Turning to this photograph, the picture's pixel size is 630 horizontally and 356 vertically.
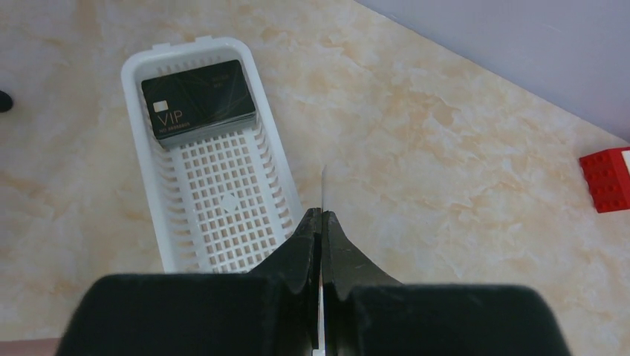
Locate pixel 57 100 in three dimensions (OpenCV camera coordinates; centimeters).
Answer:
(-23.5, -6.9, 28.3)

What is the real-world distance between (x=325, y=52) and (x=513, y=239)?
27.4cm

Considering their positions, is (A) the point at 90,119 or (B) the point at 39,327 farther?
(A) the point at 90,119

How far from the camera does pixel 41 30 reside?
0.297 meters

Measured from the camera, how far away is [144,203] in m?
0.274

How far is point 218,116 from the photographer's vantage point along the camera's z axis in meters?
0.275

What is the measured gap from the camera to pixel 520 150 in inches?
13.72

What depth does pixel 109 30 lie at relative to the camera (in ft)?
1.008

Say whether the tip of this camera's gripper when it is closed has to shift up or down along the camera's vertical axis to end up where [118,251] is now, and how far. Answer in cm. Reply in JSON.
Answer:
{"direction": "down", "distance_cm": 4.1}

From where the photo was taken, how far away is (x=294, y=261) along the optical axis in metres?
0.086

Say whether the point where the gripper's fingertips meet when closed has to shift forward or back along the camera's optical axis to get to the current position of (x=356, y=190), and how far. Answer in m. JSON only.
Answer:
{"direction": "forward", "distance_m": 0.158}

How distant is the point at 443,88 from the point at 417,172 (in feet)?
0.344

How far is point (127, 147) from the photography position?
0.283m

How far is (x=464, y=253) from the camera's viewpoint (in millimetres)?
309

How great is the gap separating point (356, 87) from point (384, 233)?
15.3cm

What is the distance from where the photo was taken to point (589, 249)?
13.08 inches

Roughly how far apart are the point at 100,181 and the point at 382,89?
0.281 meters

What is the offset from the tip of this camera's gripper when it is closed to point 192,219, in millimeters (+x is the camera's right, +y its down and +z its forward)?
(-110, 17, 125)

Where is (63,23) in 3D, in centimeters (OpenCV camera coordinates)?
(-24.4, -14.7, 30.2)

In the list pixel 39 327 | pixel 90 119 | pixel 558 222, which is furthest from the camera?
pixel 558 222

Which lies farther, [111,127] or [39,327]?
[111,127]

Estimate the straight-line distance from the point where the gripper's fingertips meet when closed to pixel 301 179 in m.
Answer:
0.155

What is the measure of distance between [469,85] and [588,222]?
194 mm

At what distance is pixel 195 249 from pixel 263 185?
7.9 cm

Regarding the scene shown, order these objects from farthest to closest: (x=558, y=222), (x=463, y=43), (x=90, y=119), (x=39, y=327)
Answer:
1. (x=463, y=43)
2. (x=558, y=222)
3. (x=90, y=119)
4. (x=39, y=327)

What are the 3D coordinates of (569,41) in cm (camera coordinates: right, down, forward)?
(23.9, -13.1, 30.4)

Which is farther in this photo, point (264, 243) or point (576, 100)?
point (576, 100)
